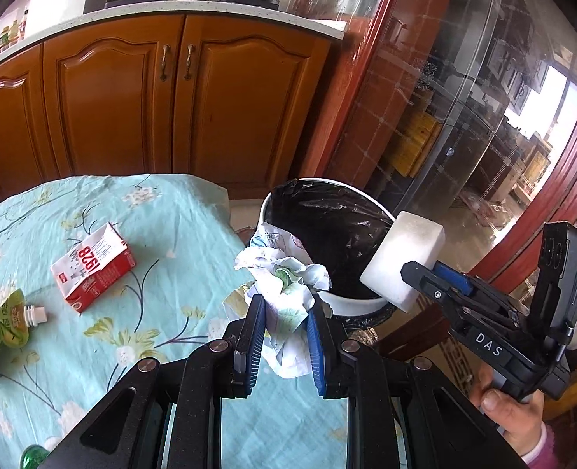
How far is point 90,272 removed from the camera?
0.536 feet

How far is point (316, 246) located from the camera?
0.37 m

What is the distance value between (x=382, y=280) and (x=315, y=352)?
0.13m

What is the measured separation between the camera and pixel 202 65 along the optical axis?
20.79 inches

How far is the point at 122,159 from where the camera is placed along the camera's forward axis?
2.076ft

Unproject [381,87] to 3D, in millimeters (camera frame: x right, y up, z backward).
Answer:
(254, 400, -530)

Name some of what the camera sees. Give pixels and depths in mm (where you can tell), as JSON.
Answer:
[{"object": "white spout", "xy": [35, 315]}, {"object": "black liner", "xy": [347, 261], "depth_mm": 372}, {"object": "foam block", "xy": [406, 259]}, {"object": "teal flowered tablecloth", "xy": [170, 226], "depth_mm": 254}]

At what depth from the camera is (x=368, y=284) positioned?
0.20 m

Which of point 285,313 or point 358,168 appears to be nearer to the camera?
point 285,313

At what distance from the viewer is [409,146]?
3.156ft

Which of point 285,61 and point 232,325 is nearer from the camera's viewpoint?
point 232,325

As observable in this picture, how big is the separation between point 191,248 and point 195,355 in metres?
0.19

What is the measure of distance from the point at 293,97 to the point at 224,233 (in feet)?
2.10

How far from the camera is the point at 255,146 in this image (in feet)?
2.66

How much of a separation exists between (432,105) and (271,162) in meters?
0.81

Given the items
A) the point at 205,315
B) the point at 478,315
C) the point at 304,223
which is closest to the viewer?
the point at 478,315

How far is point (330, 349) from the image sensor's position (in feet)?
0.25

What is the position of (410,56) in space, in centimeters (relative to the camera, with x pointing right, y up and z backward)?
(37.5, 54.6, -51.0)
